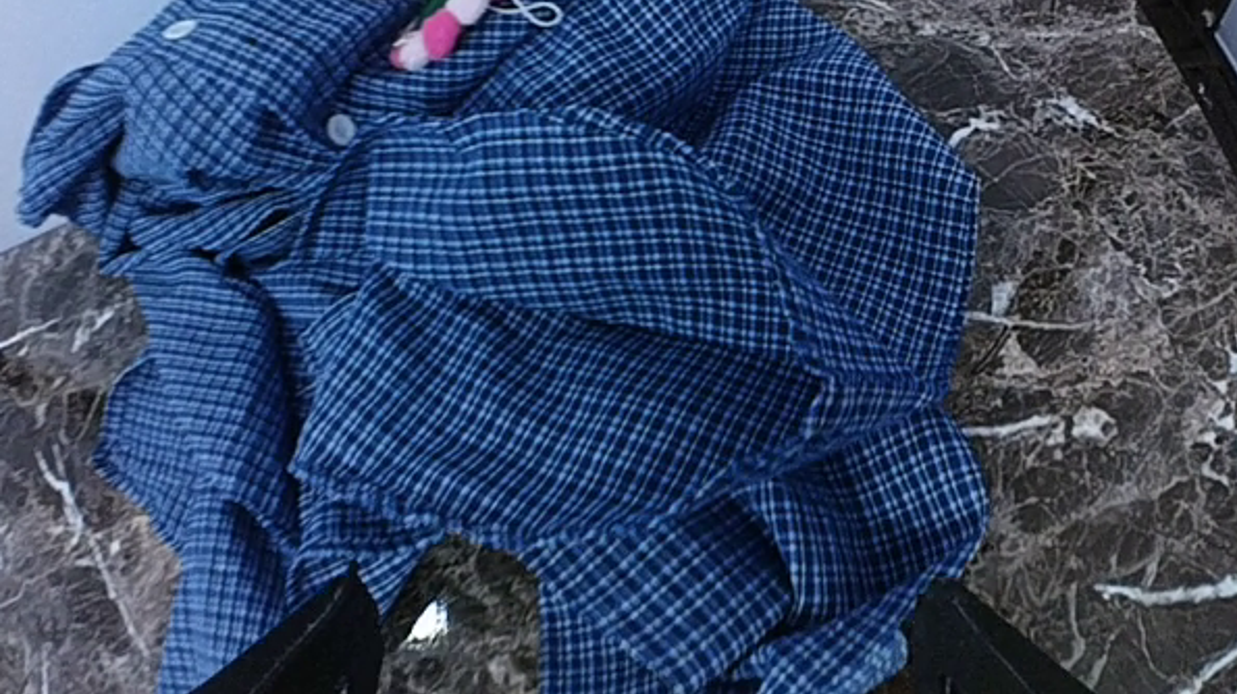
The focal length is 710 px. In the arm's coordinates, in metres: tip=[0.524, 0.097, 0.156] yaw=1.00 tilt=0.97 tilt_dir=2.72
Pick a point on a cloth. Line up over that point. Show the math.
Cloth: pixel (608, 312)
Where the gripper would land: (723, 622)
Gap right in the image ≈ -0.036 m
Gap up in the image ≈ 0.099 m
Image right, in the arm's axes = (cos(yaw), sin(yaw)) = (cos(1.00), sin(1.00)) = (0.540, 0.841)
Image up, in the arm's axes = (-sin(yaw), cos(yaw)) = (-0.841, 0.540)
Move = gap right × image right + gap up × image up = -0.036 × (0.540, 0.841) + 0.099 × (-0.841, 0.540) = (-0.103, 0.023) m
Goal = tip + move = (0.524, 0.097) + (-0.103, 0.023) = (0.421, 0.120) m
Length of the move = √((-0.103)² + 0.023²) = 0.106 m
Already lined up (within 0.02 m)? 0.106 ≥ 0.02, so no
